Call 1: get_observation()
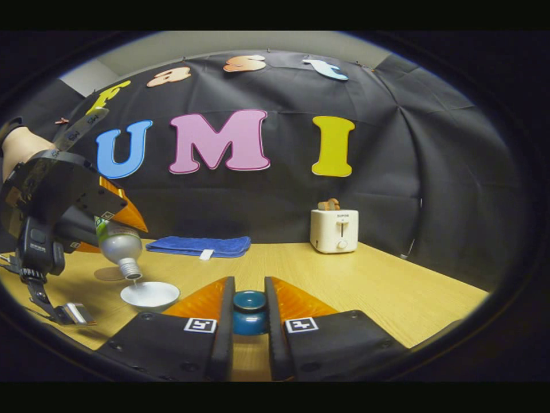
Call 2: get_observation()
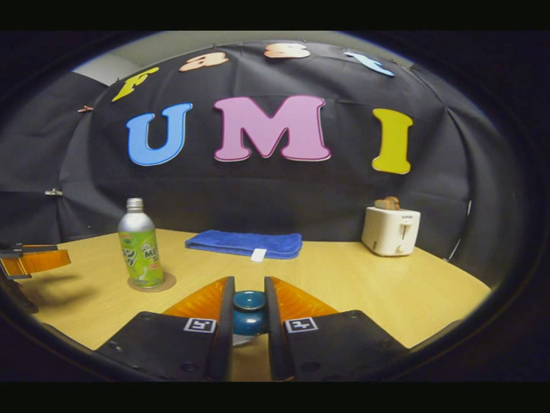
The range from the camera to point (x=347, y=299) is 22.8 centimeters.
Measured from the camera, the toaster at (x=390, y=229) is 40.1 centimeters away.
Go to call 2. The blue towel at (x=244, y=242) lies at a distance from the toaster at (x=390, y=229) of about 44.5 centimeters.
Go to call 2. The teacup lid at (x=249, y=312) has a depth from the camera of 9.1 centimeters.
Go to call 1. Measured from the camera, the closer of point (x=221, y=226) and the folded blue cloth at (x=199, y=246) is the folded blue cloth at (x=199, y=246).
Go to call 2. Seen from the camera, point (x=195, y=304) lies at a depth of 8.0 centimeters.
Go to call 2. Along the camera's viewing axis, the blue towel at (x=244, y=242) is 50.6 centimeters out.
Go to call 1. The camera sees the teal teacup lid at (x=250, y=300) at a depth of 9.8 centimeters.
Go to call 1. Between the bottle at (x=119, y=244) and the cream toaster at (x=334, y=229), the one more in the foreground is the bottle.
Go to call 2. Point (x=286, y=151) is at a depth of 50.8 centimeters.
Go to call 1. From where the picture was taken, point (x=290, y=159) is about 58.6 centimeters away.
